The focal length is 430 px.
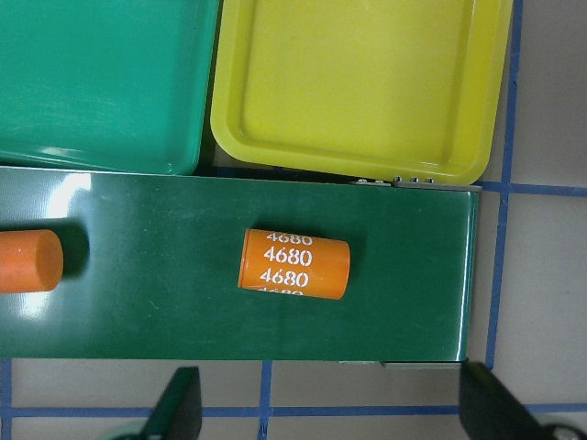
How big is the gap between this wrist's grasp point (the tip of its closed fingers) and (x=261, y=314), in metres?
0.20

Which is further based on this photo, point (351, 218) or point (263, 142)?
point (263, 142)

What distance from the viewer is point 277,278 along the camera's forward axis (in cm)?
32.2

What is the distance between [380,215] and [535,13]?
10.93 inches

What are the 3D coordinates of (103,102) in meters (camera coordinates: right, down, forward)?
(-0.175, -0.108, 0.388)

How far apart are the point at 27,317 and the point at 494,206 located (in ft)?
1.44

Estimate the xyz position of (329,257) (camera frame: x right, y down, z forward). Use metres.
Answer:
(0.026, 0.028, 0.328)

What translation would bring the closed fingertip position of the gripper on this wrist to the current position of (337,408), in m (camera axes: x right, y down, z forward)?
(0.031, 0.136, 0.277)

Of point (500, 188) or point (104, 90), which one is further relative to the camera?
point (500, 188)

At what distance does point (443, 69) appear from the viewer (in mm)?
421

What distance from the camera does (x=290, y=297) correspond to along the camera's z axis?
354 mm

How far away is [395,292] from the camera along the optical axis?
14.21 inches

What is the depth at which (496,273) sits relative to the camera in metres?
0.45

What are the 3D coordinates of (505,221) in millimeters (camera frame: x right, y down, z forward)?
(218, 1, 442)

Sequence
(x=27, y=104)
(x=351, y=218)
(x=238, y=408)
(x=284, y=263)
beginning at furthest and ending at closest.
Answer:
(x=238, y=408)
(x=27, y=104)
(x=351, y=218)
(x=284, y=263)

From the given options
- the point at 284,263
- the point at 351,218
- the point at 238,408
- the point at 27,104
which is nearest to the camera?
the point at 284,263

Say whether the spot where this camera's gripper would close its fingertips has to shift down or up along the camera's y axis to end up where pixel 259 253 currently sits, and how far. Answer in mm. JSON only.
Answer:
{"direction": "up", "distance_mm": 33}

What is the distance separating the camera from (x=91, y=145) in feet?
1.28

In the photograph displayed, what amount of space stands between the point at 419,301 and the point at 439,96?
0.669ft

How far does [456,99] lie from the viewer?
423mm

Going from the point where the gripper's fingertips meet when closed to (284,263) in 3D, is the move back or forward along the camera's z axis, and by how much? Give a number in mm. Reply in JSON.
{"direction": "forward", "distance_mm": 161}

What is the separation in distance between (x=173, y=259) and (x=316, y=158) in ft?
0.51

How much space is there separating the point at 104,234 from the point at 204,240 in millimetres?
78

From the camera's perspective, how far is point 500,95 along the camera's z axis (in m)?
0.43

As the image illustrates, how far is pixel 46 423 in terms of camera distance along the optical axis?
40.6 centimetres

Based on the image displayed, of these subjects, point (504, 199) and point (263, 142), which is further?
point (504, 199)

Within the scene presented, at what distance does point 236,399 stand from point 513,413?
35.8 centimetres
